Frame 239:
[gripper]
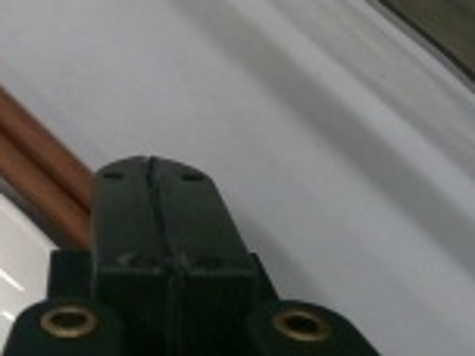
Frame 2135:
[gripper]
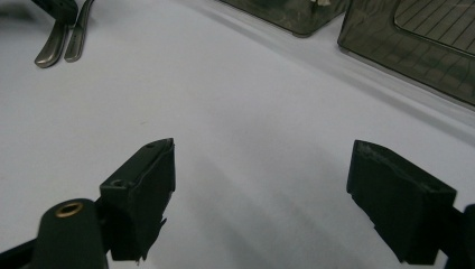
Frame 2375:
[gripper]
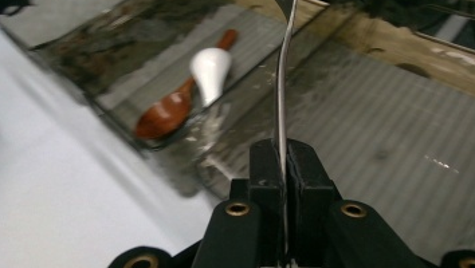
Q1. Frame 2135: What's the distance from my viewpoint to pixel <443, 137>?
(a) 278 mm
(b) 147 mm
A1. (b)

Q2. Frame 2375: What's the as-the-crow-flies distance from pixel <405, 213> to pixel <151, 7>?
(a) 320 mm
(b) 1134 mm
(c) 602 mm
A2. (a)

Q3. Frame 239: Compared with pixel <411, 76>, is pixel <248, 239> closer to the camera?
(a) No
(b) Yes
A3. (b)

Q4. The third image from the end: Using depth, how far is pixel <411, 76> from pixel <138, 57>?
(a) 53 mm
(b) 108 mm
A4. (a)

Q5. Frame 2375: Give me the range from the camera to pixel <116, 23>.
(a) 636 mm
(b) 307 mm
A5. (b)

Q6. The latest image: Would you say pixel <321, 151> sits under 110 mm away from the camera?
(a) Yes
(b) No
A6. (b)

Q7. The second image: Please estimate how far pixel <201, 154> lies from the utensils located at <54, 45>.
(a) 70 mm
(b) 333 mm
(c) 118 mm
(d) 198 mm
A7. (d)

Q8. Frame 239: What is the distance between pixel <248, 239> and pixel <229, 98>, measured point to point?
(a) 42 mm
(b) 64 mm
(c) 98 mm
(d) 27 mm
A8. (d)

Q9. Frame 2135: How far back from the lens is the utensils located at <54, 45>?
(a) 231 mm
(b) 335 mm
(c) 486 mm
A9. (a)

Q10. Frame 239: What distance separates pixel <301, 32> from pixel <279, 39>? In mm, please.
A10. 5 mm

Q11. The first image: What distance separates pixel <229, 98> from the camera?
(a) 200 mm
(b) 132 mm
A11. (b)

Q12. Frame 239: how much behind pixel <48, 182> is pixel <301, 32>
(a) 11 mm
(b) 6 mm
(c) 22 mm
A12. (c)

